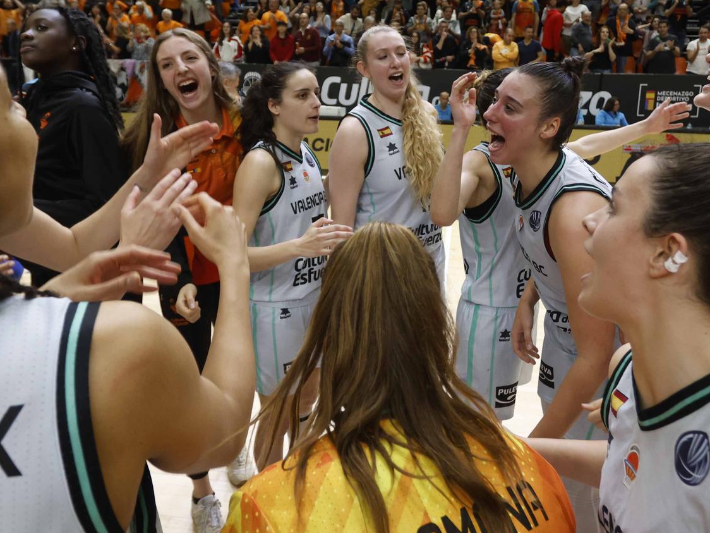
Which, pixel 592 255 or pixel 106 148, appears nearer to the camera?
pixel 592 255

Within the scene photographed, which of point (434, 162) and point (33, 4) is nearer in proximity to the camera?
point (434, 162)

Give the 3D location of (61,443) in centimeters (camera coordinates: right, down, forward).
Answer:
(-37, 22, 96)

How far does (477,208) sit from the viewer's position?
11.3 feet

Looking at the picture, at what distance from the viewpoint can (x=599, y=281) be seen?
1425 millimetres

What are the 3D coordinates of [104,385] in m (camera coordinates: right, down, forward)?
(-0.32, 0.15, 0.98)

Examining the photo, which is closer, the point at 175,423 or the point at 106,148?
the point at 175,423

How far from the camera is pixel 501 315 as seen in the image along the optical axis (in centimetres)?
336

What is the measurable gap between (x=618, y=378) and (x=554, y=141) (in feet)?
4.40

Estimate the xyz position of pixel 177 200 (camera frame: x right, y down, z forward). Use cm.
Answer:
(-37, -14, 158)

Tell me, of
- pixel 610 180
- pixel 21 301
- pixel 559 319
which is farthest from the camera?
pixel 610 180

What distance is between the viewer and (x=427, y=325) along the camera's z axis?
1.43 meters

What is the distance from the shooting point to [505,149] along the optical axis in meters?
2.79

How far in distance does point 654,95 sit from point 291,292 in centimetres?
957

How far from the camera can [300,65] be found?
3739 millimetres

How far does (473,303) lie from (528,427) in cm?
120

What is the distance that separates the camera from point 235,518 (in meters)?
1.29

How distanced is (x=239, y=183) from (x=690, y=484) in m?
2.47

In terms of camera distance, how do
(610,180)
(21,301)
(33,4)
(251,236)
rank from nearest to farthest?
(21,301) → (251,236) → (610,180) → (33,4)

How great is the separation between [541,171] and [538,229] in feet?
0.73

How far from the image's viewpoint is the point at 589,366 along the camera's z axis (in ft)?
7.71

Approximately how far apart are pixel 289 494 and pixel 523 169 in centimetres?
187

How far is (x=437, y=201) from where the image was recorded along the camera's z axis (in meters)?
3.24
